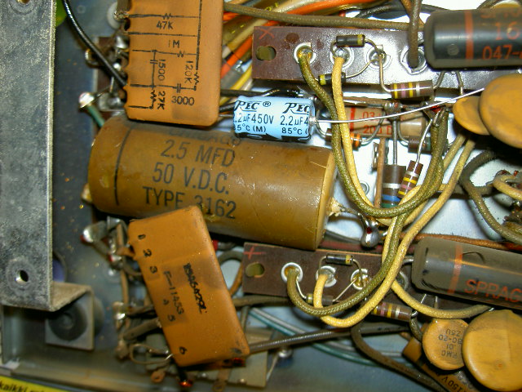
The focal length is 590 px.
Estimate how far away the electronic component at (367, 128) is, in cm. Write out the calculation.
Edge pixels: (347, 118), (425, 123)
Real size ≈ 2.1 cm
Apparent size = √((425 - 347)² + (123 - 118)²) = 78 px
Distance = focal length · real size / apparent size = 590 · 2.1 / 78 = 15.9 cm
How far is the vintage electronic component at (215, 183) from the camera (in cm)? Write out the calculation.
Edge pixels: (89, 161), (331, 201)
Real size ≈ 6.3 cm
Apparent size = √((331 - 89)² + (201 - 161)²) = 245 px
Distance = focal length · real size / apparent size = 590 · 6.3 / 245 = 15.2 cm
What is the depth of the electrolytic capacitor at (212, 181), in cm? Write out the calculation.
Edge pixels: (88, 161), (331, 202)
Real size ≈ 6.3 cm
Apparent size = √((331 - 88)² + (202 - 161)²) = 246 px
Distance = focal length · real size / apparent size = 590 · 6.3 / 246 = 15.1 cm
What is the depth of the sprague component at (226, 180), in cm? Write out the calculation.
Edge pixels: (89, 161), (330, 201)
Real size ≈ 6.3 cm
Apparent size = √((330 - 89)² + (201 - 161)²) = 244 px
Distance = focal length · real size / apparent size = 590 · 6.3 / 244 = 15.2 cm
